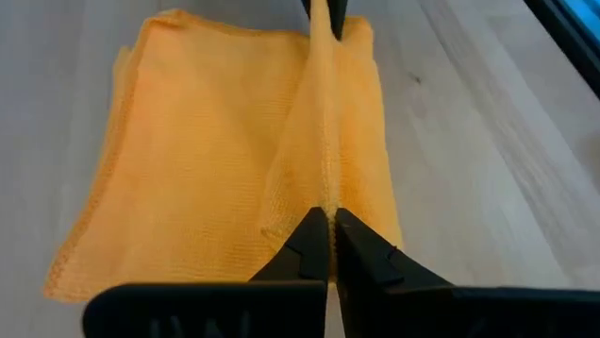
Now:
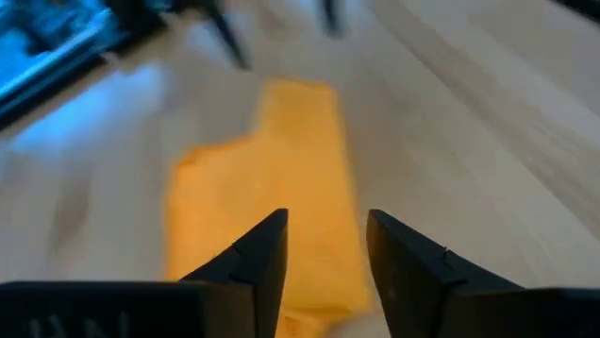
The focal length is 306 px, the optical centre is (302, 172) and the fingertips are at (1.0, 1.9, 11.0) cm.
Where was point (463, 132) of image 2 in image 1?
[458, 112]
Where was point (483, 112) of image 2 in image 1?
[479, 101]
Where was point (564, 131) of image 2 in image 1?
[539, 143]
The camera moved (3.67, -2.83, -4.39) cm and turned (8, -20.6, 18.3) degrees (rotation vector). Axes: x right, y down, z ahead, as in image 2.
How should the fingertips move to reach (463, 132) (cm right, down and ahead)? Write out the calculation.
Same point in image 1: (458, 112)
Lens distortion: small
Corrected for the turn = (458, 112) rotated by (-8, 20.6, -18.3) degrees = (594, 67)
Parallax in x = 594 - 463 = 131 px
Pixels from centre = 594 - 302 = 292 px
Depth = (focal length · move right - pixels from centre · move ahead) / parallax = (306 · 3.67 - 292 · (-4.39)) / 131 = (1123.02 - (-1281.88)) / 131 = 2404.9 / 131 = 18.4 cm
Right of the camera = (x - centre x) · depth / focal length = (463 - 302) · 18.4 / 306 = 9.7 cm
Down from the camera = (y - centre y) · depth / focal length = (132 - 172) · 18.4 / 306 = -2.4 cm
Offset = (right, down, depth) - fingertips = (9.7, -2.4, 18.4) - (1.0, 1.9, 11.0) = (8.7, -4.3, 7.4) cm
Between the fingers? no
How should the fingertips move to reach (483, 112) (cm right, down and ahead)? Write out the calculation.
Same point in image 1: (479, 101)
Lens distortion: small
Corrected for the turn = (479, 101) rotated by (-8, 20.6, -18.3) degrees = (620, 43)
Parallax in x = 620 - 483 = 137 px
Pixels from centre = 620 - 302 = 318 px
Depth = (focal length · move right - pixels from centre · move ahead) / parallax = (306 · 3.67 - 318 · (-4.39)) / 137 = (1123.02 - (-1396.02)) / 137 = 2519.04 / 137 = 18.4 cm
Right of the camera = (x - centre x) · depth / focal length = (483 - 302) · 18.4 / 306 = 10.9 cm
Down from the camera = (y - centre y) · depth / focal length = (112 - 172) · 18.4 / 306 = -3.6 cm
Offset = (right, down, depth) - fingertips = (10.9, -3.6, 18.4) - (1.0, 1.9, 11.0) = (9.9, -5.5, 7.4) cm
Between the fingers? no
